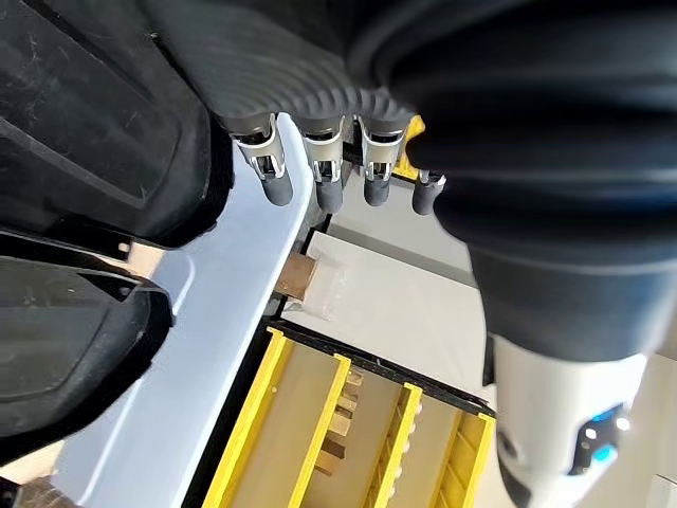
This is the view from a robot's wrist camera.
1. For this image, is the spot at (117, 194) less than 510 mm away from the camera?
Yep.
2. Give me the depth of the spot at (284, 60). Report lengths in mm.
70
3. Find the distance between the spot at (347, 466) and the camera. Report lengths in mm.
1178
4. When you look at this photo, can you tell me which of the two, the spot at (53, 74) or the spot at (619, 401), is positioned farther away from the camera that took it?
spot at (53, 74)
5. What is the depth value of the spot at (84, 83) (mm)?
181
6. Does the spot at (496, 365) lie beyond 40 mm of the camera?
Yep.
